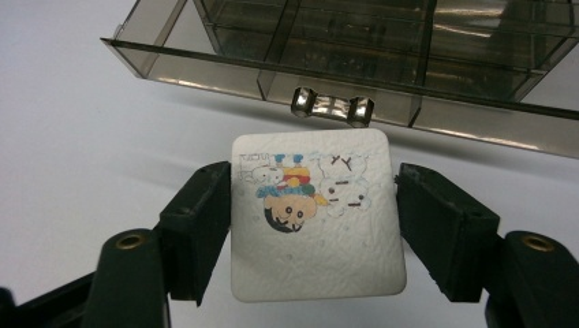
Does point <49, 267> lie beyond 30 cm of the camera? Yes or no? no
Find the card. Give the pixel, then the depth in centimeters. <314, 213>, 9 cm
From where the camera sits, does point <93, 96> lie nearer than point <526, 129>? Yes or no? no
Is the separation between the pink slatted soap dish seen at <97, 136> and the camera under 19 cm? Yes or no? can't see any pink slatted soap dish
